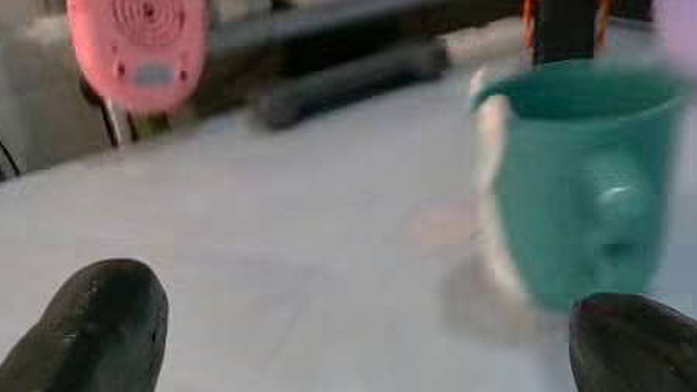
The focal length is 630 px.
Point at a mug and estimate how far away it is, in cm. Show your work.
Location: (574, 159)
Opposite edges: (475, 185), (670, 185)
Size in pixels = 670 - 475 = 195 px
Actual size ~ 7.4 cm
Distance from the camera = focal length * actual size / size in pixels = 630 * 7.4 / 195 = 23.9 cm
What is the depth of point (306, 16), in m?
0.645
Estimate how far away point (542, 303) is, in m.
0.266
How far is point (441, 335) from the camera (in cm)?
26.2
